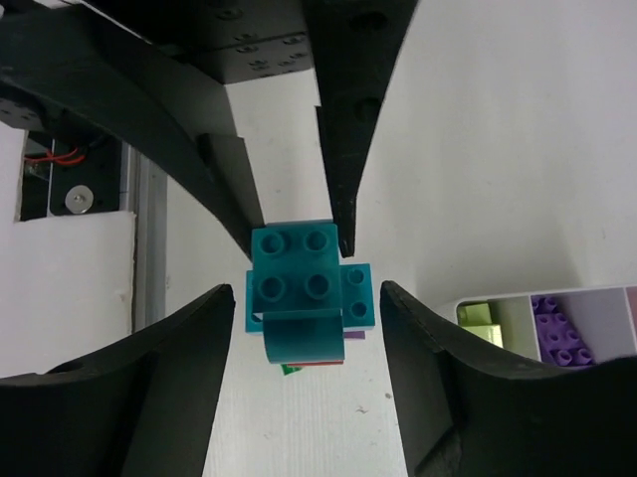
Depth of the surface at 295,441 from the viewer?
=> Around 34.9 cm
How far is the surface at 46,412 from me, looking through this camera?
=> Around 4.8 cm
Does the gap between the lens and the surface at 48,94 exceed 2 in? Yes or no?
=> Yes
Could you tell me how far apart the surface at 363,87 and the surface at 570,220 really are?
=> Around 35.2 cm
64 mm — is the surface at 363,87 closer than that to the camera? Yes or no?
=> No
